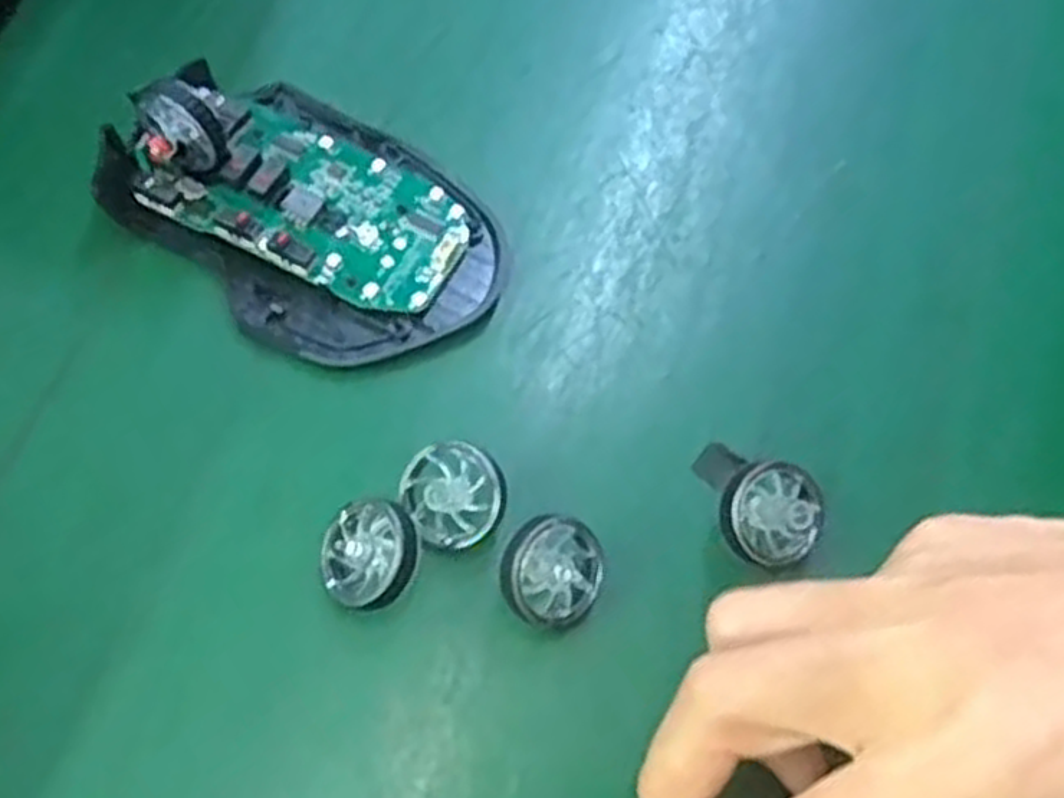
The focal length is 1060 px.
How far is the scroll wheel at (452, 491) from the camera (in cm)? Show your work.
Opposite edges: (452, 440), (453, 555)
Physical size ≈ 2.9 cm
Size in pixels = √((453 − 452)² + (555 − 440)²) = 115 px
Distance = focal length × physical size ÷ size in pixels = 1060 × 2.9 ÷ 115 = 26.7 cm
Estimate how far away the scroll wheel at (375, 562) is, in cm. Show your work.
Opposite edges: (369, 499), (369, 612)
Physical size ≈ 2.7 cm
Size in pixels = 612 − 499 = 113 px
Distance = focal length × physical size ÷ size in pixels = 1060 × 2.7 ÷ 113 = 25.3 cm
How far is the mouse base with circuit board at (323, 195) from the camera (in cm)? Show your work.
Opposite edges: (137, 89), (455, 338)
Physical size ≈ 11.3 cm
Size in pixels = √((455 − 137)² + (338 − 89)²) = 404 px
Distance = focal length × physical size ÷ size in pixels = 1060 × 11.3 ÷ 404 = 29.6 cm
